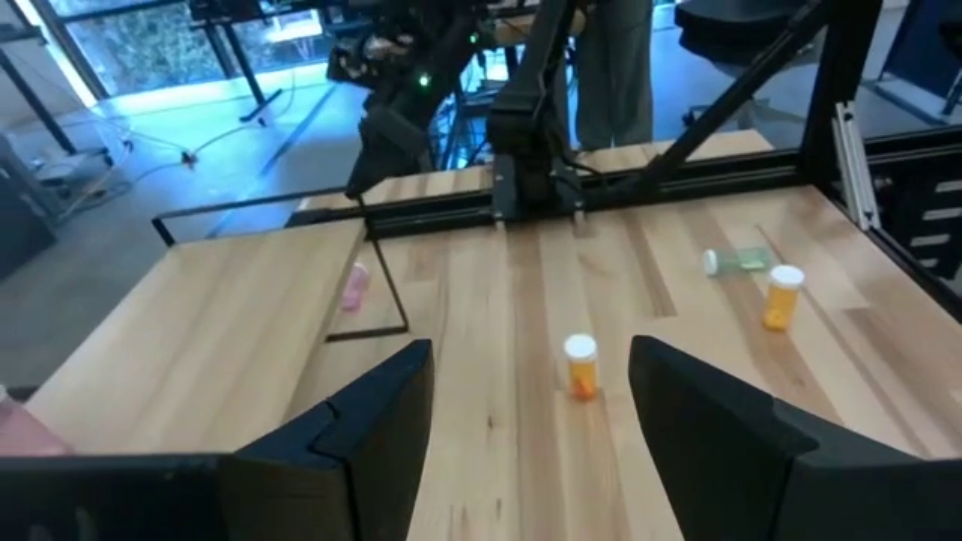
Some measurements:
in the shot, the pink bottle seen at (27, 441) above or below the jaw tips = Below
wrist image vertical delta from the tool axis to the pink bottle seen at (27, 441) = Down 118 millimetres
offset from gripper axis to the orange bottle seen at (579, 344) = Right 67 millimetres, down 138 millimetres
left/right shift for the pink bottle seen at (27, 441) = Left 258 millimetres
